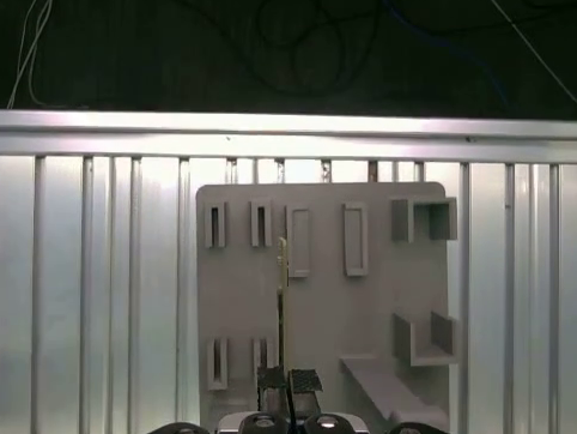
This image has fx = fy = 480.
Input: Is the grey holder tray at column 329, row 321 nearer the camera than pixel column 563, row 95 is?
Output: yes
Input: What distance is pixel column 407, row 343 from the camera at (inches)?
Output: About 14.5in from the camera.
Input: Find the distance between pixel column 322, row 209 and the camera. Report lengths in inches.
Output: About 15.5in from the camera.
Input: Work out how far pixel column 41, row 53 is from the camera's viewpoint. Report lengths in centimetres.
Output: Roughly 116.5cm from the viewpoint.
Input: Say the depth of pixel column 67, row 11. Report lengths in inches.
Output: I'd say 46.2in.
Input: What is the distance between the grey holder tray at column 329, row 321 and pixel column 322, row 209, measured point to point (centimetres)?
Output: It's about 9.3cm.
